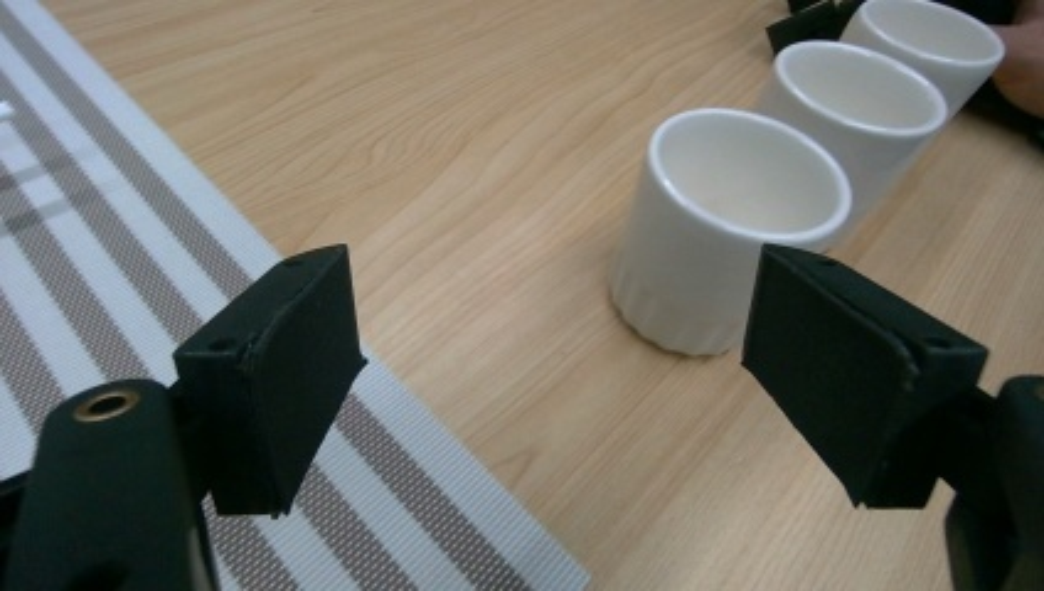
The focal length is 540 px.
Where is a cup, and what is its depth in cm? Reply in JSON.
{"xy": [742, 185], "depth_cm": 19.6}
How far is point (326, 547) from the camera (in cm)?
15.2
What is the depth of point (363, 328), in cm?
19.7
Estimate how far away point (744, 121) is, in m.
0.182
